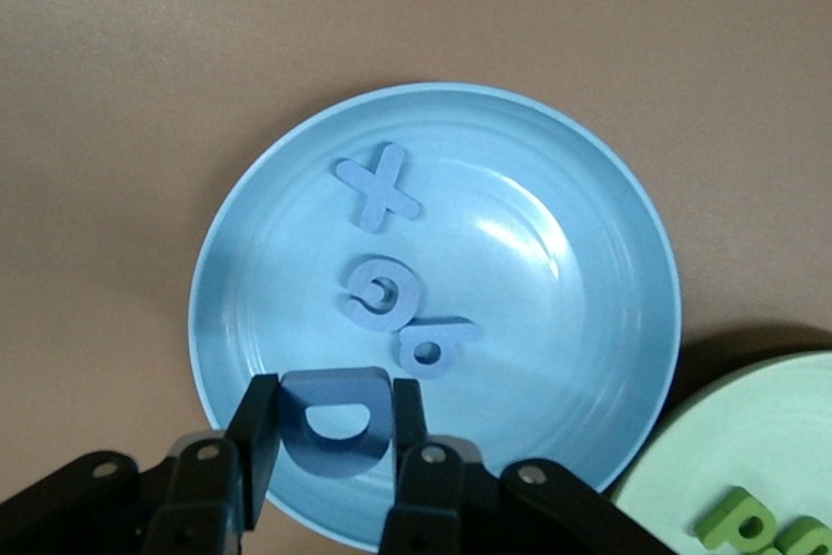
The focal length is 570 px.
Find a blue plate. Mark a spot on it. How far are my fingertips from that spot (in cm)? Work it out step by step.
Where the fingertips would meet: at (334, 425), depth ~ 16.4 cm
Blue plate: at (535, 241), depth ~ 24.1 cm
Forward = object depth - fingertip depth = 24.1 - 16.4 = 7.7 cm
Right of the fingertips ~ 8.1 cm
Down from the fingertips ~ -5.0 cm
Total distance = sqrt(forward**2 + right**2 + down**2) = sqrt(7.7**2 + 8.1**2 + (-5.0)**2) = 12.2 cm
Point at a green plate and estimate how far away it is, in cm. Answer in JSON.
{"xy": [755, 431], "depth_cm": 25.4}
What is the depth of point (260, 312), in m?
0.241
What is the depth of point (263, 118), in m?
0.238
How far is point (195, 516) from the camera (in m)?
0.090
